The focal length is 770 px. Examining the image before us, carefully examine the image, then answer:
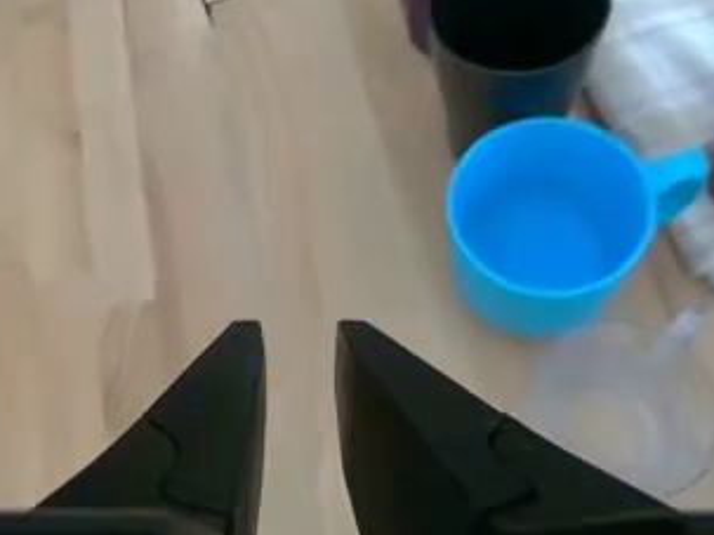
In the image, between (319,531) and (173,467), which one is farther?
(319,531)

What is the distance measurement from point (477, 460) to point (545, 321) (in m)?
0.31

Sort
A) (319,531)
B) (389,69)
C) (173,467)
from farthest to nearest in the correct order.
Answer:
(389,69), (319,531), (173,467)

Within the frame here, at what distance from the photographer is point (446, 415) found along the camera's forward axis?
3.10 inches

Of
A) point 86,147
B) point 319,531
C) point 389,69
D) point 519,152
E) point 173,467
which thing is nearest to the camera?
point 173,467

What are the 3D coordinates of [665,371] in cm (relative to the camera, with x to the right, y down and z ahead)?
(15.1, 5.1, 41.0)

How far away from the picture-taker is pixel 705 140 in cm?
47.0

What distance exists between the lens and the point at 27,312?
50.4cm

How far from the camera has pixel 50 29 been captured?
588mm

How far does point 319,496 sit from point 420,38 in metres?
0.28

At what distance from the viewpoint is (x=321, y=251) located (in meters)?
0.47

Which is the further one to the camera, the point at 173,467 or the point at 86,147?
the point at 86,147

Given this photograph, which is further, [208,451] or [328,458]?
[328,458]

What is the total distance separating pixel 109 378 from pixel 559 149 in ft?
1.00

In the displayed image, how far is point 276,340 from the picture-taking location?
18.79 inches

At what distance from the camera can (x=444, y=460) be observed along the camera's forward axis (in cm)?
7.0

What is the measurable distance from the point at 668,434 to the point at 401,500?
13.96 inches

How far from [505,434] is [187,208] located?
46.4 centimetres

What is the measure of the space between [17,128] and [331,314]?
29.7 cm

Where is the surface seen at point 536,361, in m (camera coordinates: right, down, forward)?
(0.092, 0.049, 0.423)

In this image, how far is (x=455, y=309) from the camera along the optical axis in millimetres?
442

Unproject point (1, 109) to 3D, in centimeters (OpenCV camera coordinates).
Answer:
(-28.4, -12.6, 56.6)

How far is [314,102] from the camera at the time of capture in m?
0.49
